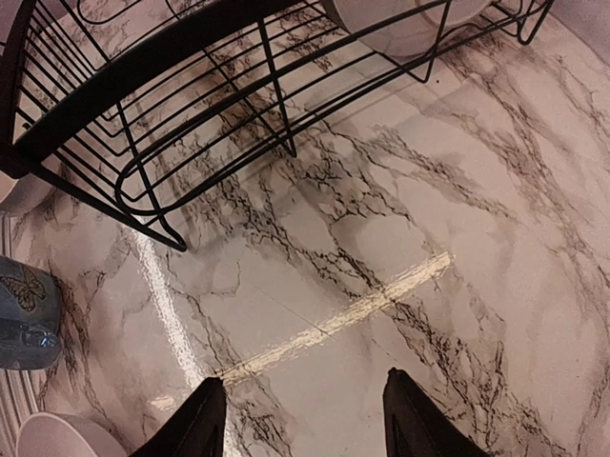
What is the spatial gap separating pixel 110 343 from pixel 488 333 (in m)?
0.273

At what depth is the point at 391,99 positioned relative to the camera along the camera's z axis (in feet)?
0.819

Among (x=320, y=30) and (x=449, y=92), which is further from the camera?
(x=320, y=30)

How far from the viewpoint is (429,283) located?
0.649ft

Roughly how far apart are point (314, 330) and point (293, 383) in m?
0.036

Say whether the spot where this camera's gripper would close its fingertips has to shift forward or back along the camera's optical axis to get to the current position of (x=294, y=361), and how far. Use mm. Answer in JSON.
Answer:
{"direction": "forward", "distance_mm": 101}

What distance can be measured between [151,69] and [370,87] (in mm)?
205

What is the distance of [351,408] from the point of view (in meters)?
0.179

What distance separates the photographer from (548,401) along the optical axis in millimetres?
155

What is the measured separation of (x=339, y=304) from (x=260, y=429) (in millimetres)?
98

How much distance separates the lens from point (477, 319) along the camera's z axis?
7.27 inches

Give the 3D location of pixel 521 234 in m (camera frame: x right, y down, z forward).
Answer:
(0.159, 0.006, 0.196)

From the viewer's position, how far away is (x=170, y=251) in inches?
9.23

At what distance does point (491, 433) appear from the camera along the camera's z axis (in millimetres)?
157

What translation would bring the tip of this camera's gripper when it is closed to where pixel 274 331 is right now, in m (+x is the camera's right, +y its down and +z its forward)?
(-0.017, 0.017, 0.109)

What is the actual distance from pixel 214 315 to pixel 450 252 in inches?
6.44

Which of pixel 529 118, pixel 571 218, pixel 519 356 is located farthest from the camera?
pixel 529 118

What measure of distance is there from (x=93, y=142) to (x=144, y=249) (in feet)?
0.497

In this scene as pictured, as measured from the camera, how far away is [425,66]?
257mm

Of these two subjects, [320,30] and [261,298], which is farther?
[320,30]

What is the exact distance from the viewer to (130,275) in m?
0.233

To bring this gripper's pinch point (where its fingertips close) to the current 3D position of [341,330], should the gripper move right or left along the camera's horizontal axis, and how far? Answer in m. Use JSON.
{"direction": "right", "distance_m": 0.025}

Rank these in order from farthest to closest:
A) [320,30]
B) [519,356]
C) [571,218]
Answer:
[320,30] > [571,218] > [519,356]

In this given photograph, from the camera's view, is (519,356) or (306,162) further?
(306,162)

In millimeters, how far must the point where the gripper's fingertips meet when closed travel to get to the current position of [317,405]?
108

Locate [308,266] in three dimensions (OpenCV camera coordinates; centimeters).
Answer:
(0.7, 2.6, 21.5)

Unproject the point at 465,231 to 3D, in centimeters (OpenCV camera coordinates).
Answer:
(11.5, 0.4, 20.5)
